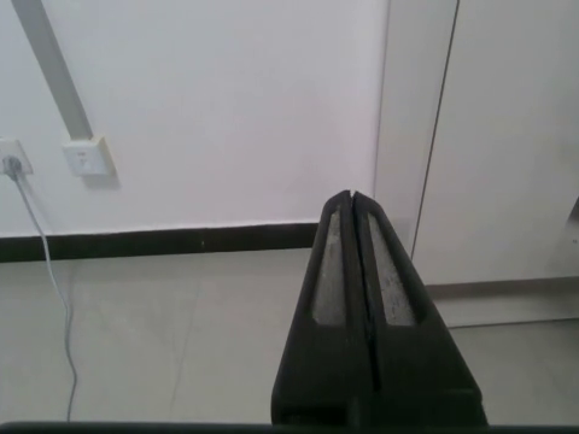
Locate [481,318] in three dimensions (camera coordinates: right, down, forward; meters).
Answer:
(0.349, 0.185, 0.682)

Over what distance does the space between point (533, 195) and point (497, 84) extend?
0.595 ft

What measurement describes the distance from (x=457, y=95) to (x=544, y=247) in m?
0.31

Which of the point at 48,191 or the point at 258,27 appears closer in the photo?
the point at 258,27

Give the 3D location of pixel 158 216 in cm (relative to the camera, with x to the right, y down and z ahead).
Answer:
(-25.4, -0.1, 78.7)

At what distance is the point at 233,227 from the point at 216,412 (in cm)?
34.3

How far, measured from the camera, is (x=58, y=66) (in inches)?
24.44

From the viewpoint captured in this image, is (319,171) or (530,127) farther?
(319,171)

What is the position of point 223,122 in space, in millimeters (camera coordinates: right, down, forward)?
(-111, -162, 683)

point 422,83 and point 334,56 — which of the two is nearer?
point 422,83

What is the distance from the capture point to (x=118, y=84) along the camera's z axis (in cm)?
64.4

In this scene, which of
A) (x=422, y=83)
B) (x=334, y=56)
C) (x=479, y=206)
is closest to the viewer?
(x=422, y=83)

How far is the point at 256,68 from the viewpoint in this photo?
0.63 m

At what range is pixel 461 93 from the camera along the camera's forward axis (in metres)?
0.41

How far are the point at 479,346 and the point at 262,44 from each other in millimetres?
622

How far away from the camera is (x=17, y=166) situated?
0.72m

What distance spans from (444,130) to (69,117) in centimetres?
58.0

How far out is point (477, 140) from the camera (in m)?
0.45

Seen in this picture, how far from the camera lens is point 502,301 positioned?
0.70m

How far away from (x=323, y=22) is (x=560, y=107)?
354 millimetres

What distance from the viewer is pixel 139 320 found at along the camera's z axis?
725 mm

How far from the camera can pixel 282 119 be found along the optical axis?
2.236 feet

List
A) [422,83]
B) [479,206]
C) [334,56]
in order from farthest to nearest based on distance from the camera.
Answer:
[334,56] > [479,206] > [422,83]
